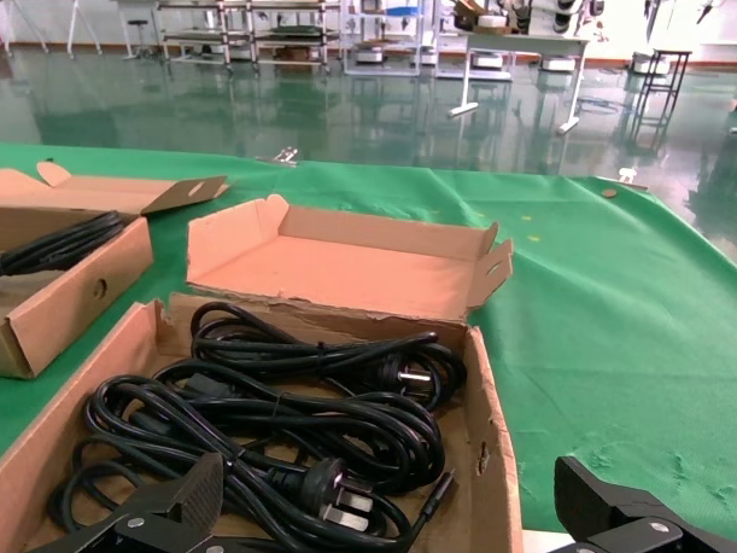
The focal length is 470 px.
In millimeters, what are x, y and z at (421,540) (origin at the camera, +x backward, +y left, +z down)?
(-251, -28, 141)

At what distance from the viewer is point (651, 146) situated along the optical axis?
2.923m

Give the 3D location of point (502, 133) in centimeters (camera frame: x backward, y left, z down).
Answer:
(-312.2, -89.1, -95.2)

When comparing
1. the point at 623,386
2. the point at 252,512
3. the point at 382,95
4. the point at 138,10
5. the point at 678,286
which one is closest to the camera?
the point at 252,512

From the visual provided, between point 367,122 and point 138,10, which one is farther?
point 138,10

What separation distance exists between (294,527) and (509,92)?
4.273 metres

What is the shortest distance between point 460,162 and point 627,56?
8.954 ft

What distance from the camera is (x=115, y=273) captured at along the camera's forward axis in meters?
0.424

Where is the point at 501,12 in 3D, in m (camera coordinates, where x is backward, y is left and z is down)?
(-3.070, -0.875, -1.739)

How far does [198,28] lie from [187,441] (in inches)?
228.61

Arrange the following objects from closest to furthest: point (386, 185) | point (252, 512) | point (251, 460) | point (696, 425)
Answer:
point (252, 512)
point (251, 460)
point (696, 425)
point (386, 185)

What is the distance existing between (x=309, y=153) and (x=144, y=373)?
263.3 cm

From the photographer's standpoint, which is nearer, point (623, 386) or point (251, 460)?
point (251, 460)

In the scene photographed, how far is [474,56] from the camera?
13.701 ft

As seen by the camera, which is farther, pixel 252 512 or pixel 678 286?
pixel 678 286

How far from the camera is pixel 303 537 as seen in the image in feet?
0.745

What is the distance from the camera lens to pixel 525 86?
4.105m

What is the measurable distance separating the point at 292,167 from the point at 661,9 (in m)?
4.024

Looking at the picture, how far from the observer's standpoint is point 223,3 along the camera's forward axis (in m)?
4.525

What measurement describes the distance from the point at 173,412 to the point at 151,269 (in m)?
0.240

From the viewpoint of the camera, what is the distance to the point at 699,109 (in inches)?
141.12

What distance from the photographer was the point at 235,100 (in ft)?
12.461

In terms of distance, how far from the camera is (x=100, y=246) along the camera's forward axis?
0.429 m
